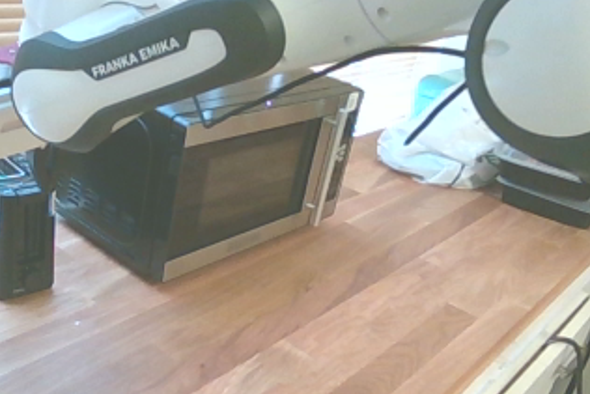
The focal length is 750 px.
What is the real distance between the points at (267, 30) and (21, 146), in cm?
38.7
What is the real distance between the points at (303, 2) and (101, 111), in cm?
17.4
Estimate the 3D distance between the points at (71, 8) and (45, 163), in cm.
23.5
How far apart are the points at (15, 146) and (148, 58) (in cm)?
30.5
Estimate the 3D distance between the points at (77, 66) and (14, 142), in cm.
24.3
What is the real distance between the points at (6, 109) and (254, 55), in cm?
33.2
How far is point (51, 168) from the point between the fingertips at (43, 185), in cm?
4.3
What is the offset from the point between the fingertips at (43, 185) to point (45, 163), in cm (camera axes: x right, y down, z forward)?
1.2, -2.3, -5.1
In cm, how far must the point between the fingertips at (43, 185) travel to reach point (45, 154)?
7.3
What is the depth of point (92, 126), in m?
0.569
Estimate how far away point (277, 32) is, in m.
0.465
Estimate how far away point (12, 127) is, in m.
0.750
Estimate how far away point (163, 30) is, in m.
0.493
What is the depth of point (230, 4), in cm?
46.3
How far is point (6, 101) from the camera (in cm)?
72.3
